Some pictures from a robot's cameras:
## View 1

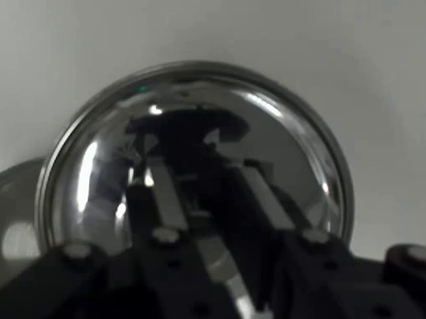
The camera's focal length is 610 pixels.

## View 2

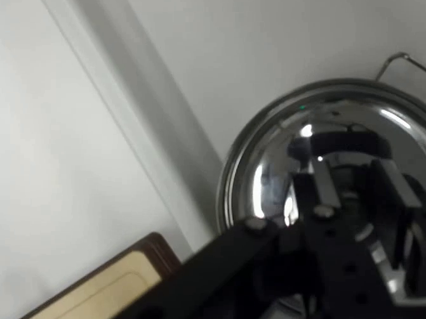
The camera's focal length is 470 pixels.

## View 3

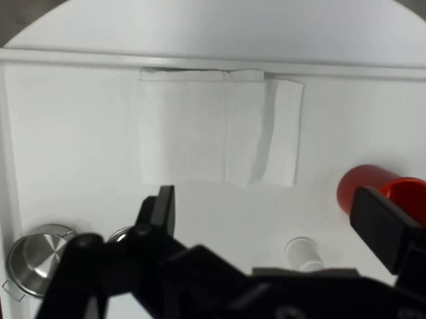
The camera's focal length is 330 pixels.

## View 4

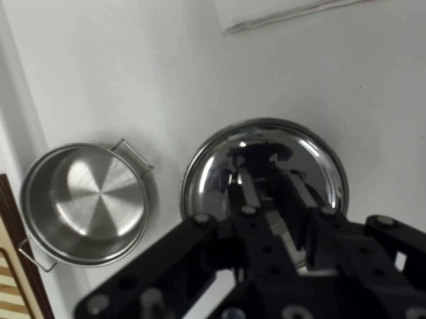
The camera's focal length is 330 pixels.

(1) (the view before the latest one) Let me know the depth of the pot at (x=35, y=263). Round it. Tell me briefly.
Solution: 45 cm.
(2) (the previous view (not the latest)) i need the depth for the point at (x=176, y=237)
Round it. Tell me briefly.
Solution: Somewhere near 46 cm.
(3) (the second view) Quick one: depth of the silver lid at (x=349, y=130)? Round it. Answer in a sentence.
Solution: The silver lid at (x=349, y=130) sits about 18 cm away.
